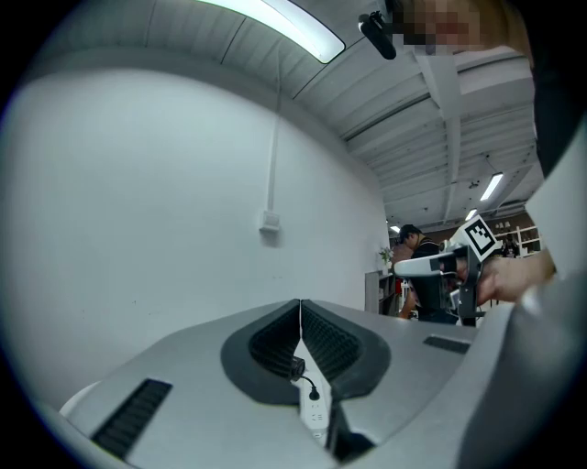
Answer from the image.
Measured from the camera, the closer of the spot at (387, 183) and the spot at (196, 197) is the spot at (196, 197).
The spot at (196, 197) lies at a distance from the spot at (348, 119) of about 162 cm.
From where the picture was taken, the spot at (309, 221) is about 84 cm away.
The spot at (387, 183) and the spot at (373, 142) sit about 131 cm from each other.
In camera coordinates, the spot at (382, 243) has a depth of 161 cm.
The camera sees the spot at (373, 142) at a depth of 124 cm.
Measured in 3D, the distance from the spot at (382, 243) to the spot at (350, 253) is 85 cm.
